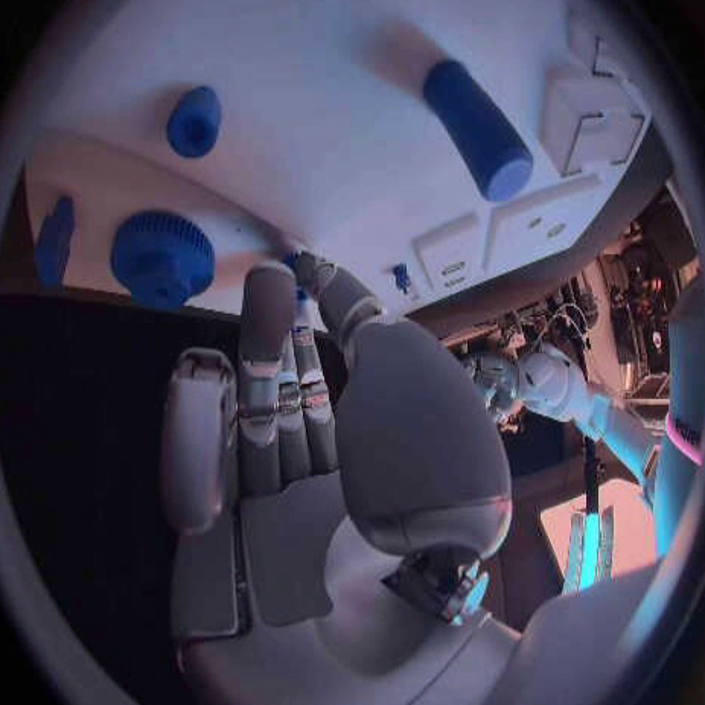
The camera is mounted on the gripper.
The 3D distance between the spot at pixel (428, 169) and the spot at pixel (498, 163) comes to 6.2 cm.
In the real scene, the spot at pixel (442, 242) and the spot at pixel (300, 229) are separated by 10.4 cm, point to point.
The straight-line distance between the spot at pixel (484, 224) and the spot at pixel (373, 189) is 10.8 cm.
